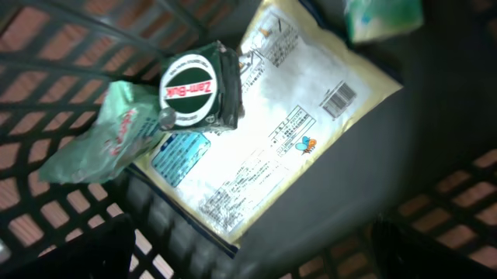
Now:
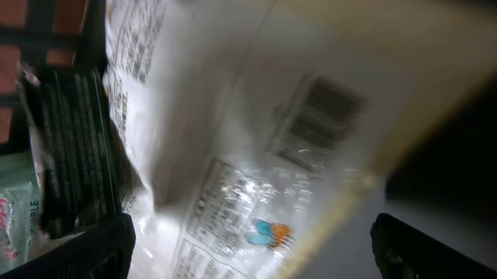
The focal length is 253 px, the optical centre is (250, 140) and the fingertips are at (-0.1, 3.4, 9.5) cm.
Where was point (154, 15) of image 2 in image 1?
[292, 43]
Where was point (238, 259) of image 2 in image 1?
[286, 158]
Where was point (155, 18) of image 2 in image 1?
[292, 44]
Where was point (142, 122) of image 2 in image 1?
[266, 83]
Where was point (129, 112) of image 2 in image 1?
[260, 77]
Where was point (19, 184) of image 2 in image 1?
[146, 103]
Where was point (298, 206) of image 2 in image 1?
[324, 132]
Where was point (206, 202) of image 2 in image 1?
[284, 125]
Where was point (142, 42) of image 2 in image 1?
[283, 51]
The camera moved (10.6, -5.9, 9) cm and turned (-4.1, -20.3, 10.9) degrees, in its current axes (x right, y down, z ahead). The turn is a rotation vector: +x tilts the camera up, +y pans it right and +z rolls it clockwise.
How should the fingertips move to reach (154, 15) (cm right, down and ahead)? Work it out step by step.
In image 1: (292, 43)
Lens distortion: small
Corrected for the turn = (292, 43) rotated by (4.1, 20.3, -10.9) degrees = (372, -9)
Parallax in x = 372 - 154 = 218 px
Pixels from centre = 372 - 250 = 122 px
Depth = (focal length * move right - pixels from centre * move ahead) / parallax = (253 * 10.6 - 122 * 9) / 218 = (2681.8 - 1098) / 218 = 1583.8 / 218 = 7.3 cm
Right of the camera = (x - centre x) * depth / focal length = (154 - 250) * 7.3 / 253 = -2.8 cm
Down from the camera = (y - centre y) * depth / focal length = (15 - 140) * 7.3 / 253 = -3.6 cm
Offset = (right, down, depth) - fingertips = (-2.8, -3.6, 7.3) - (-0.1, 3.4, 9.5) = (-2.7, -7.0, -2.2) cm
Would the fingertips close on that exact spot? no
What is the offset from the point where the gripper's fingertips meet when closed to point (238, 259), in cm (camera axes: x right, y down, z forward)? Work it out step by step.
In image 1: (286, 158)
Lens distortion: small
Corrected for the turn = (286, 158) rotated by (4.1, 20.3, -10.9) degrees = (388, 124)
Parallax in x = 388 - 238 = 150 px
Pixels from centre = 388 - 250 = 138 px
Depth = (focal length * move right - pixels from centre * move ahead) / parallax = (253 * 10.6 - 138 * 9) / 150 = (2681.8 - 1242) / 150 = 1439.8 / 150 = 9.6 cm
Right of the camera = (x - centre x) * depth / focal length = (238 - 250) * 9.6 / 253 = -0.5 cm
Down from the camera = (y - centre y) * depth / focal length = (259 - 140) * 9.6 / 253 = 4.5 cm
Offset = (right, down, depth) - fingertips = (-0.5, 4.5, 9.6) - (-0.1, 3.4, 9.5) = (-0.4, 1.1, 0.1) cm
Would the fingertips close on that exact spot? maybe
